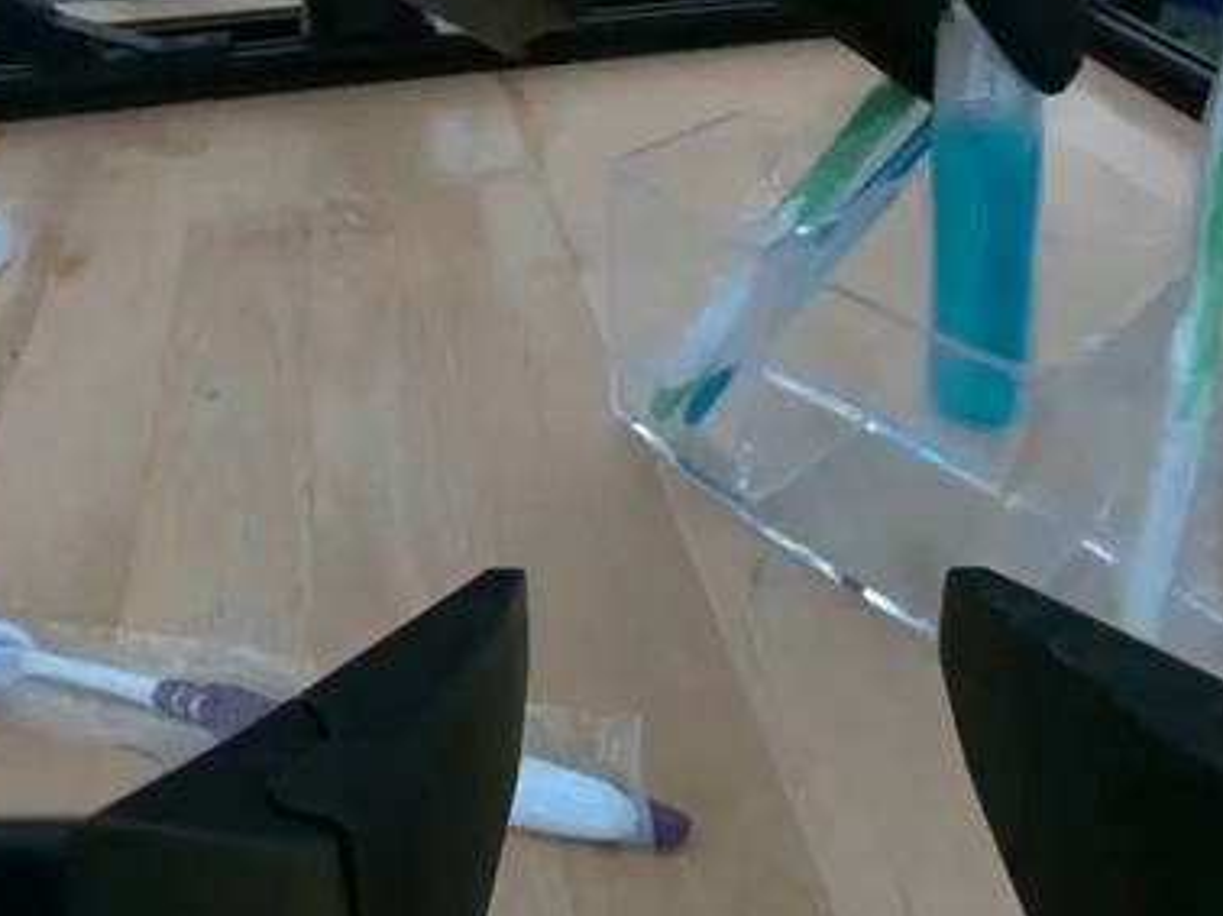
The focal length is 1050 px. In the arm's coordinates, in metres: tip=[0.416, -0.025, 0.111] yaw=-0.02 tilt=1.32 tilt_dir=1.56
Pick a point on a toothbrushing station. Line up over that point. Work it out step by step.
Toothbrushing station: pixel (952, 458)
Where the gripper would land: below the picture
Offset right in the picture ≈ 0.077 m
Offset up in the picture ≈ 0.161 m
Picture right, in the arm's axes = (cos(yaw), sin(yaw)) = (cos(-0.02), sin(-0.02)) = (1.000, -0.020)
Picture up, in the arm's axes = (-sin(yaw), cos(yaw)) = (0.020, 1.000)
Move = offset right × picture right + offset up × picture up = 0.077 × (1.000, -0.020) + 0.161 × (0.020, 1.000) = (0.080, 0.159) m
Goal = tip + move = (0.416, -0.025) + (0.080, 0.159) = (0.496, 0.134) m
Distance to move = √(0.080² + 0.159²) = 0.178 m
Lined up to begin with (within 0.02 m)? 0.178 ≥ 0.02, so no
